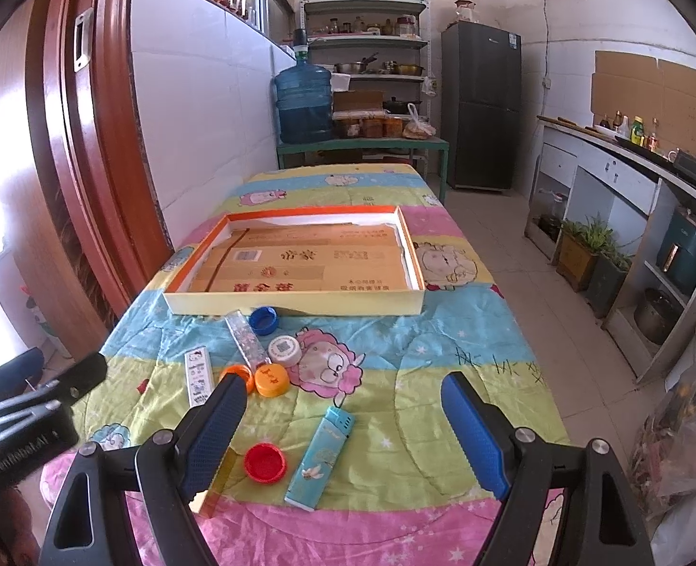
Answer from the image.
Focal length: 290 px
> Is the black fridge at 484,112 farther from the camera than the white cap at 284,350?
Yes
> Does the light blue lighter at 323,454 lie beyond 0.1 m of the camera?
Yes
> Can you estimate how far the red cap at 264,462 is from the blue cap at 264,320?
0.156 m
> How much larger is the depth of pixel 187,134 than that of the shallow cardboard box lid at 297,305?
0.179 m
> What's nearer the camera in this picture, the white Hello Kitty box at 198,377 or the blue cap at 264,320?
The white Hello Kitty box
> Does the camera see the cartoon-print cloth at 444,345 at a greater distance than pixel 206,515?
Yes
